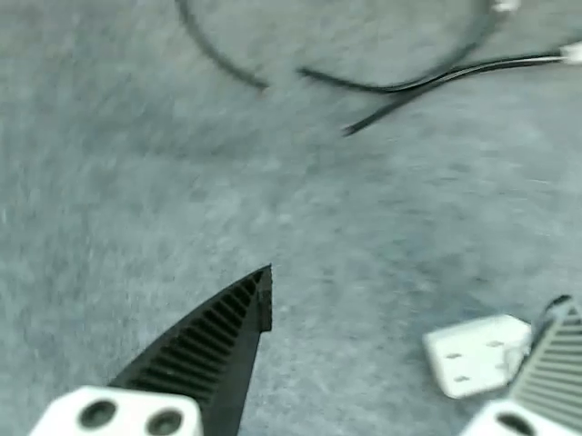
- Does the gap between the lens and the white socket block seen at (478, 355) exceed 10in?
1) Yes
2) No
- 2
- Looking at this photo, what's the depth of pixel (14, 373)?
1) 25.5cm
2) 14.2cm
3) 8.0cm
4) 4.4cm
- 1
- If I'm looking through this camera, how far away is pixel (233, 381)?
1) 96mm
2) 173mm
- 1
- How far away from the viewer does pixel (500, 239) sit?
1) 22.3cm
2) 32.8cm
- 1
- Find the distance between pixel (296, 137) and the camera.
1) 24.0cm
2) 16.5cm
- 1
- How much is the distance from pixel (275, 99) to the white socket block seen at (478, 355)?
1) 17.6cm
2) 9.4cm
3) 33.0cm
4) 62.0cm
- 1
